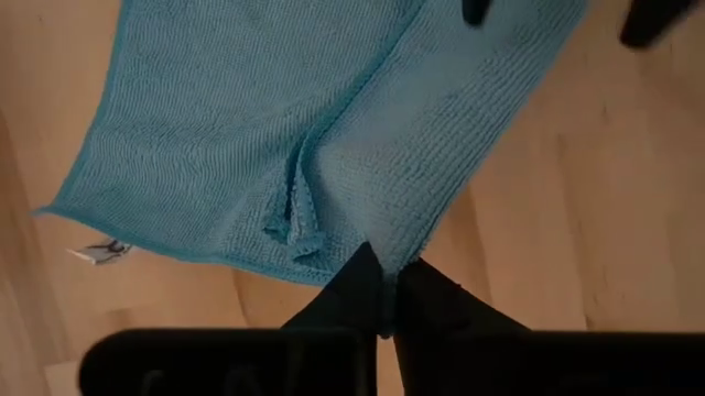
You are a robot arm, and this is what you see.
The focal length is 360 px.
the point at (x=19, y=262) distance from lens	20.0 cm
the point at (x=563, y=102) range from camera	17.6 cm
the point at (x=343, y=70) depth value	17.4 cm
